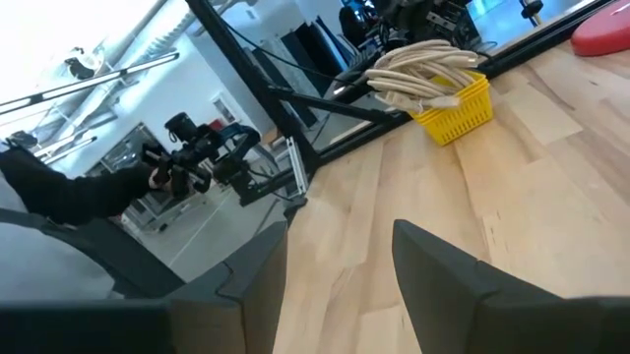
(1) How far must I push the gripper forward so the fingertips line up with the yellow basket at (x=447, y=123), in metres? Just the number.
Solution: 0.401
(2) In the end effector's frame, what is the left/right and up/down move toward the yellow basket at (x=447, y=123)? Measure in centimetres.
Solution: right by 19.9 / down by 3.8
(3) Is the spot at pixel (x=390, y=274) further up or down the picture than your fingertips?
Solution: down
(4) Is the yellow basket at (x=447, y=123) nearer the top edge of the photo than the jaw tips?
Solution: yes
